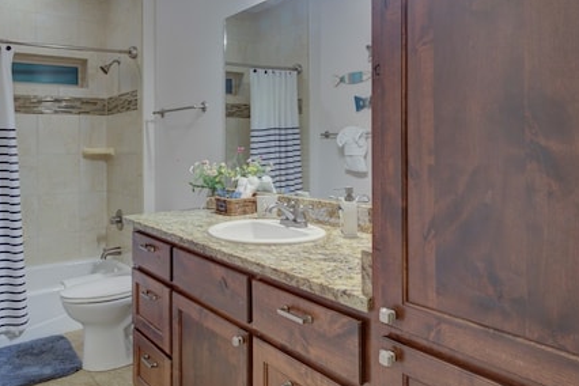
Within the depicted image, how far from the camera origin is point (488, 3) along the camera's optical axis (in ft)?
2.56

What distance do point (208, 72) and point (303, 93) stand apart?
2.48 ft

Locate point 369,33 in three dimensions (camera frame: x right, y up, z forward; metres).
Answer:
(0.27, 0.56, 1.74)

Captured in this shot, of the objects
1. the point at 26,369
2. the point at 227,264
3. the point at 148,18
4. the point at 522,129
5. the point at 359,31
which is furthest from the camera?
the point at 148,18

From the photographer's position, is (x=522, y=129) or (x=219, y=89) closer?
(x=522, y=129)

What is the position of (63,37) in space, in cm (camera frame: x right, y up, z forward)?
(-168, 116, 341)

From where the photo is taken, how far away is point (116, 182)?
3474mm

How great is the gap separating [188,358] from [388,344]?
0.94 meters

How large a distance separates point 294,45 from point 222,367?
1356mm

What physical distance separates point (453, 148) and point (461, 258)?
0.60 feet

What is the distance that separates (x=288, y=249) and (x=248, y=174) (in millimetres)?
904

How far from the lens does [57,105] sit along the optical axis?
3389mm

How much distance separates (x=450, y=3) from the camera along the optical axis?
0.83 meters

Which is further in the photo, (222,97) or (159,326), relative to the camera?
(222,97)

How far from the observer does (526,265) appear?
0.75 m

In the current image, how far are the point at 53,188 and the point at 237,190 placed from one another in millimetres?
1893

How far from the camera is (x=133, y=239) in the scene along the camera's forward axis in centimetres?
201

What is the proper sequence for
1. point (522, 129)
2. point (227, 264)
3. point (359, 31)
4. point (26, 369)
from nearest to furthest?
1. point (522, 129)
2. point (227, 264)
3. point (359, 31)
4. point (26, 369)

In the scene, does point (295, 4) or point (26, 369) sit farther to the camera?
point (26, 369)

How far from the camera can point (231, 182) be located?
231 centimetres

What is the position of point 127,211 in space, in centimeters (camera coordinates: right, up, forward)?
(-116, -13, 328)

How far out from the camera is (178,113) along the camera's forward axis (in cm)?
282

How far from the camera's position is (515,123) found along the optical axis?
0.76 metres
